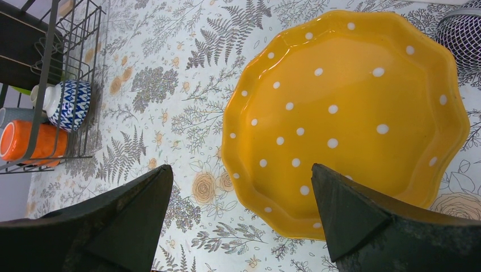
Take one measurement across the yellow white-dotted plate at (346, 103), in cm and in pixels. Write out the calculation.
Physical size ≈ 18.9 cm
Opposite edges: (222, 157), (457, 85)
Apparent size = √((457 − 222)² + (157 − 85)²) = 246 px
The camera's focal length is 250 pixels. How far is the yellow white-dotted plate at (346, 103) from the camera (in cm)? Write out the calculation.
Depth = focal length × physical size / apparent size = 250 × 18.9 / 246 = 19.2 cm
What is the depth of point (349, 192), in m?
0.10
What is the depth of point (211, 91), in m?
0.35
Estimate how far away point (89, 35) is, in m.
0.62
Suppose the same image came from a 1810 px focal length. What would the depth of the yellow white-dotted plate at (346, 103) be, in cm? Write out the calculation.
Depth = focal length × physical size / apparent size = 1810 × 18.9 / 246 = 139.1 cm
